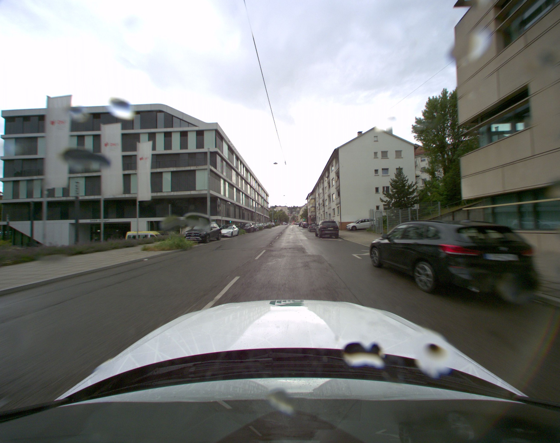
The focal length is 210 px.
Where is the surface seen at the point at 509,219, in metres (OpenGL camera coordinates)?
(10.81, 0.05, -10.04)

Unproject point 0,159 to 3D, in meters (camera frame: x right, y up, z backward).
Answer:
(-47.46, 9.97, -35.07)

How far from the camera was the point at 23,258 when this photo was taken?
9020 millimetres

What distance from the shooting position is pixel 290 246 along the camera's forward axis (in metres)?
14.7

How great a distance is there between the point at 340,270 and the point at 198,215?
101ft

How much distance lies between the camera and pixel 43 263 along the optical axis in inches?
367

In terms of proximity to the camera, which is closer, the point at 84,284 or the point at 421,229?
the point at 421,229

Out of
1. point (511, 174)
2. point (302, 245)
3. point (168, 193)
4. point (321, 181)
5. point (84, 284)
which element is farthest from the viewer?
point (321, 181)

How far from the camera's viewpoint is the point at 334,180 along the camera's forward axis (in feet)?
116

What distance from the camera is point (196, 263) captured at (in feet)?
29.8

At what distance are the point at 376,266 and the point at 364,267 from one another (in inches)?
20.7

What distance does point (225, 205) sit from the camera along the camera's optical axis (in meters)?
37.9

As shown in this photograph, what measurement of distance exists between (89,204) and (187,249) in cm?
3369

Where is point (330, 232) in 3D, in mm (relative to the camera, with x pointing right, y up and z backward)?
(4629, -1187, -20620)

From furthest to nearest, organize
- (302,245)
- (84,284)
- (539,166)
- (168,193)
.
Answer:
(168,193), (302,245), (539,166), (84,284)

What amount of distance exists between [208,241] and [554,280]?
17.7 m

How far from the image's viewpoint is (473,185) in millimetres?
11152

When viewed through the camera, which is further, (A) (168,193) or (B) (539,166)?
(A) (168,193)

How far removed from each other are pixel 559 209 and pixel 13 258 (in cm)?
2215

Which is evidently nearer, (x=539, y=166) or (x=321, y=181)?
(x=539, y=166)

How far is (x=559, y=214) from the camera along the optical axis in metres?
8.01

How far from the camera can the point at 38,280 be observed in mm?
6478

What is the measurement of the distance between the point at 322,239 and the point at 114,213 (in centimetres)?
3473
